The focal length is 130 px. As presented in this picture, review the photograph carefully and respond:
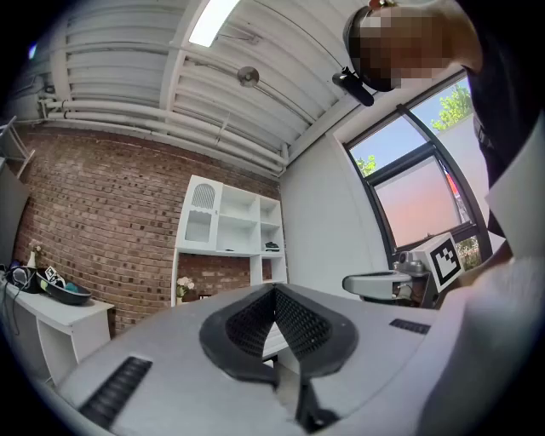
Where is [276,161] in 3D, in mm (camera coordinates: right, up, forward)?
(29, 961, 2074)

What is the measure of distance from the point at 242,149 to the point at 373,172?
173.6 cm

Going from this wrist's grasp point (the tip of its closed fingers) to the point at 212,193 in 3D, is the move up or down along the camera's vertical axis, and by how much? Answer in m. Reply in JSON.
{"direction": "up", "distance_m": 0.284}

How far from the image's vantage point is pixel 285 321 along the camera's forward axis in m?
0.084

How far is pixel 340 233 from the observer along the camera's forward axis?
126.5 centimetres

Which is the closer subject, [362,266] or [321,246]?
[362,266]

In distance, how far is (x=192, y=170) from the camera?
1442 mm

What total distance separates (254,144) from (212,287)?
177.5 centimetres

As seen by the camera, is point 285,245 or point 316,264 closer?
point 316,264

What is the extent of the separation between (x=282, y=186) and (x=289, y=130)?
95.7cm

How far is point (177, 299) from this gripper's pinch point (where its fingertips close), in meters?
1.240

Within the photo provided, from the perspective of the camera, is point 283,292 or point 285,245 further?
point 285,245

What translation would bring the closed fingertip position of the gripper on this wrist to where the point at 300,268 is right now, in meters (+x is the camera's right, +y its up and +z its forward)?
(0.321, -0.603, 1.467)

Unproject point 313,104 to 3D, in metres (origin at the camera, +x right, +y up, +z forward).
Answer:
(0.565, 1.645, 1.458)

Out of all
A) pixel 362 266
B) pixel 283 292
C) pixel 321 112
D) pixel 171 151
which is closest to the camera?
pixel 283 292

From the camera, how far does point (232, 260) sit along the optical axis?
1.362m

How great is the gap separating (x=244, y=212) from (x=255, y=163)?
2.756ft

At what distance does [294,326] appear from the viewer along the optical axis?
2.91 inches

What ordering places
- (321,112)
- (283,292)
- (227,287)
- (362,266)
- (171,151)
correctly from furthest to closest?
(321,112) > (171,151) > (227,287) > (362,266) > (283,292)

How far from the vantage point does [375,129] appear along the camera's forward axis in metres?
1.319

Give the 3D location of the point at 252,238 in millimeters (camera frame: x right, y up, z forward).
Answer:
(-243, -222, 1386)

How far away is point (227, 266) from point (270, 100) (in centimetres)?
217.6

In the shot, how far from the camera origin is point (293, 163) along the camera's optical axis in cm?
214.7

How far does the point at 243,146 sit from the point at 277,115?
67.1 centimetres

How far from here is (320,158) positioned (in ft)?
5.506

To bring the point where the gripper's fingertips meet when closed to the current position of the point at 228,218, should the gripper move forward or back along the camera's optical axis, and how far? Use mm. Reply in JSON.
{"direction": "forward", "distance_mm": 1111}

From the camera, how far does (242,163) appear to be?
75.52 inches
